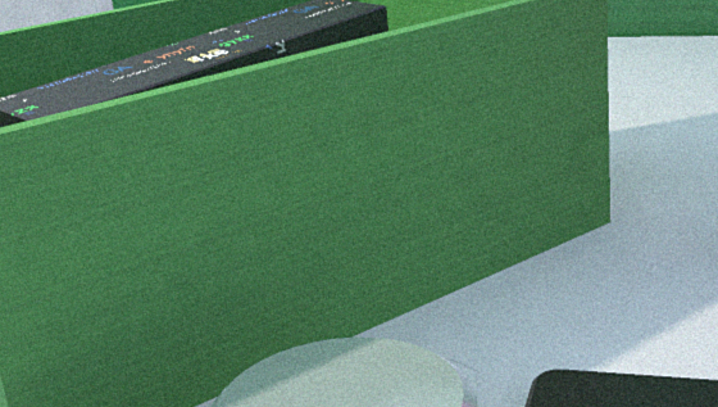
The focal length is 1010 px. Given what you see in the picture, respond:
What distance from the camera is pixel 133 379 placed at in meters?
0.36

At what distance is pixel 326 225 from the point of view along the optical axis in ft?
1.31

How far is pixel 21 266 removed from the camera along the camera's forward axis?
32.8cm

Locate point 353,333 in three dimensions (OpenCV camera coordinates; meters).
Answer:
(-0.002, 0.054, 0.420)

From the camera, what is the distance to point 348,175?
0.40 metres

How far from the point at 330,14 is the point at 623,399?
0.24 m

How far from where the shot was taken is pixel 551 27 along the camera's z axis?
448mm

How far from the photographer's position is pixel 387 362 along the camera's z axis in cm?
32.7

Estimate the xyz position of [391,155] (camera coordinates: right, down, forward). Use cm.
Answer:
(1.3, -1.9, 41.0)

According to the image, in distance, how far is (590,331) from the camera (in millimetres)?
403

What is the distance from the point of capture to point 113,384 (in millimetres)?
358

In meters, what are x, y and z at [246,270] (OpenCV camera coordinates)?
(-0.042, 0.025, 0.381)

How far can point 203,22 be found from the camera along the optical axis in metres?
0.56
